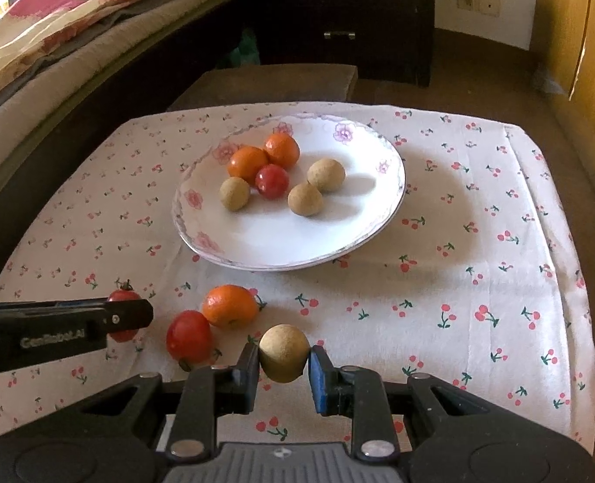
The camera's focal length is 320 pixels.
Question: Tell me the distance from the camera to the tan round fruit @ (284, 352). Use cm. Just the number.
Answer: 13.0

Question: Tell me the distance from the camera to pixel (506, 222). Use cm. Just the number.
Answer: 23.3

Question: Tell me the distance from the camera to pixel (497, 364). Use cm. Just the number.
Answer: 16.8

Question: Tell me the distance from the camera to pixel (313, 58). Use cm. Just the number.
Answer: 92.0

Question: Tell me the distance from the camera to pixel (256, 276). Use cm. Just the number.
Answer: 23.6

Question: Tell me the distance from the camera to pixel (249, 438). Use cm. Just the number.
Answer: 16.5

Question: Pixel (28, 407) further away than pixel (454, 440)? (Y/N)
Answer: Y.

Question: I'm wondering how far pixel (506, 222) is from the tan round fruit @ (284, 352). Use cm. Just the number.
Answer: 22.0

